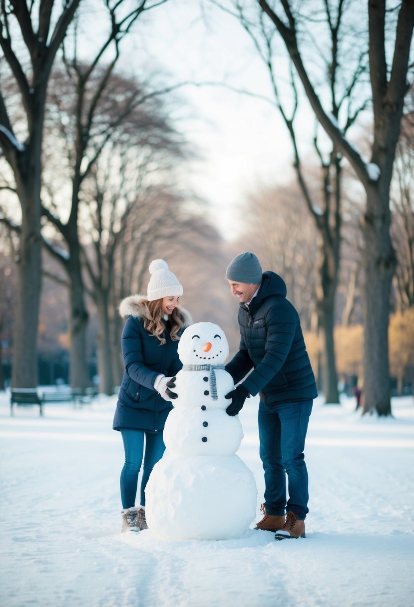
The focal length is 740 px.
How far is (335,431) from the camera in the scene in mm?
14422

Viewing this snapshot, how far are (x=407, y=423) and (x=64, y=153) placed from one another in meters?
13.5

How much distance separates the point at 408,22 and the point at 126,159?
605 inches

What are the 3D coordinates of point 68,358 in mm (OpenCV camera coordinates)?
(-12139, 4825, 65062)

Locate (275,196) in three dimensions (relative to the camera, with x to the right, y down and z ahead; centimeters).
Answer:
(321, -500, 3491)

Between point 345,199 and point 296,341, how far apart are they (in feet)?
87.7

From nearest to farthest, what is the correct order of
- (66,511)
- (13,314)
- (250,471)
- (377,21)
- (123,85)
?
(250,471) → (66,511) → (377,21) → (123,85) → (13,314)

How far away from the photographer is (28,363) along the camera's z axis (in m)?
17.4

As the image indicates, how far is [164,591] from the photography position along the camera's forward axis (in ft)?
12.5

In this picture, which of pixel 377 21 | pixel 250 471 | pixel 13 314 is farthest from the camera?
pixel 13 314

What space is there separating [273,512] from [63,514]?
78.7 inches

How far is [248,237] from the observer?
39.5 meters

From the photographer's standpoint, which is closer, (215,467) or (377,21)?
(215,467)

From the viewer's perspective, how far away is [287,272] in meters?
36.6

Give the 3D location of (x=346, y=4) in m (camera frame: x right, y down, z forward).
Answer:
(3.22, -6.92, 17.22)

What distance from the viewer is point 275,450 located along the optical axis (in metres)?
5.53

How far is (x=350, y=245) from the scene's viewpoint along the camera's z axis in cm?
3117

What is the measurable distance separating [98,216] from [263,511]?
21474 mm

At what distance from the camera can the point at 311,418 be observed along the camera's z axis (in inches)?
725

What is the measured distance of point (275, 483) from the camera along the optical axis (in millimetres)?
5488

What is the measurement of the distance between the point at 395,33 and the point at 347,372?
33.2 m
